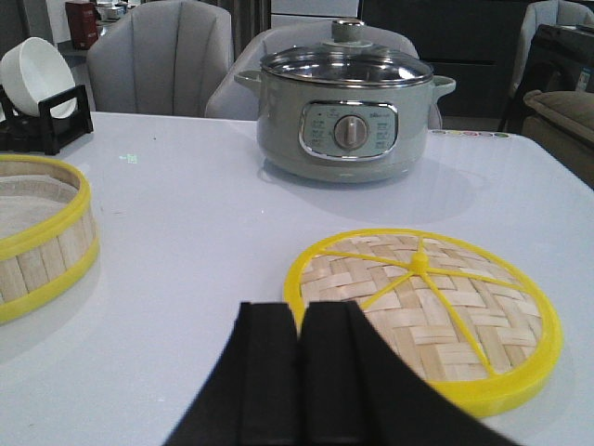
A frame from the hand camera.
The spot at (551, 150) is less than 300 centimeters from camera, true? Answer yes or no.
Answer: Yes
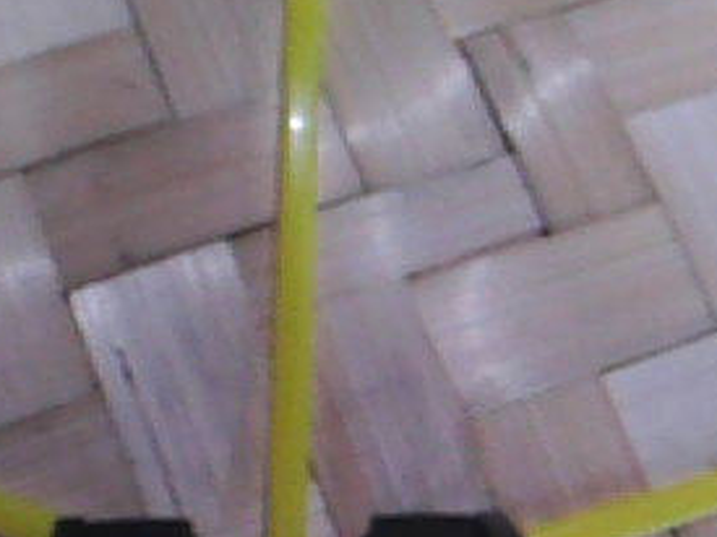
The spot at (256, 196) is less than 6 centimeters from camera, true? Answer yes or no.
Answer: No
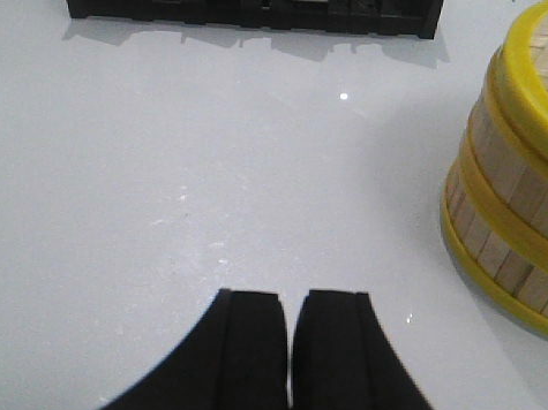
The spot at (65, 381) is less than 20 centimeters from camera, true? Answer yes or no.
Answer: No
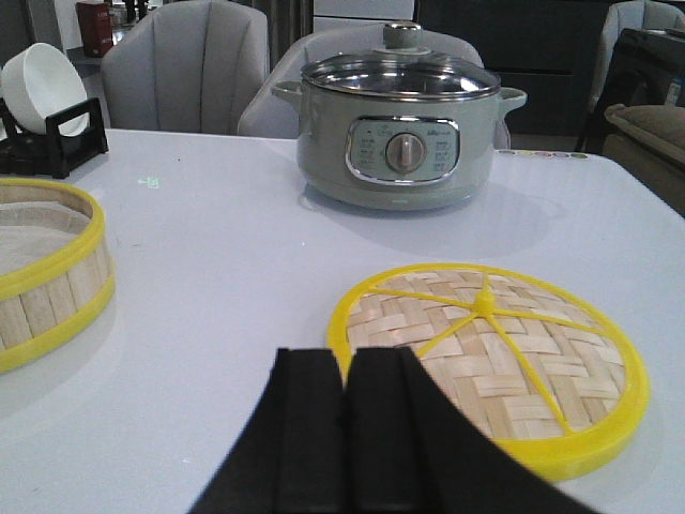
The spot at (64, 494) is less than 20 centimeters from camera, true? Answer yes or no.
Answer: No
